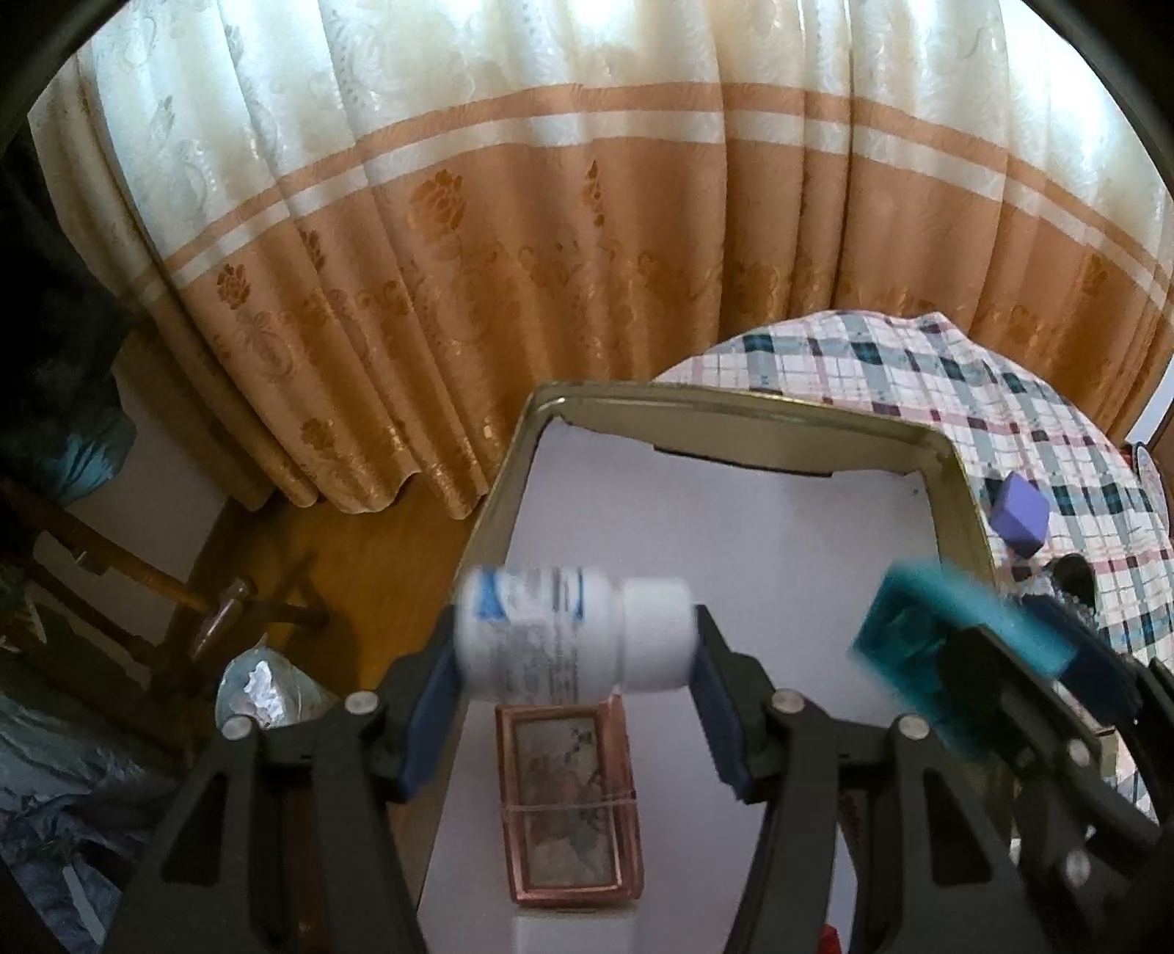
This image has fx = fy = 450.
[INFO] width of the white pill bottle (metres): 0.03
